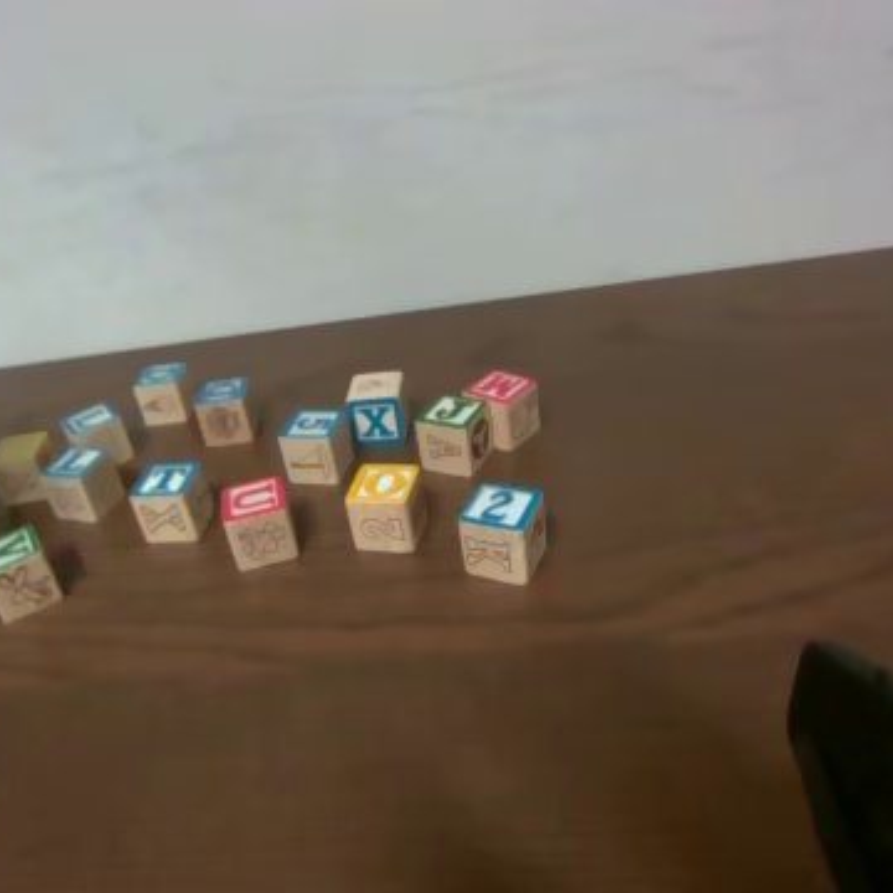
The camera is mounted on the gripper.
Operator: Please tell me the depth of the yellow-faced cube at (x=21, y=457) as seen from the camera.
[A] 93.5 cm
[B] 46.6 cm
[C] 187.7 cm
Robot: B
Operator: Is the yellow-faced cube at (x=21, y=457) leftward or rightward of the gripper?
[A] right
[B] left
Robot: B
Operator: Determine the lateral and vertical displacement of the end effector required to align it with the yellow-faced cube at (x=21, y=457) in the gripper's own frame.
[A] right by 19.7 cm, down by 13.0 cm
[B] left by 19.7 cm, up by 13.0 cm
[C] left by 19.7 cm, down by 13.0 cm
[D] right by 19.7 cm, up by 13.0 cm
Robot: C
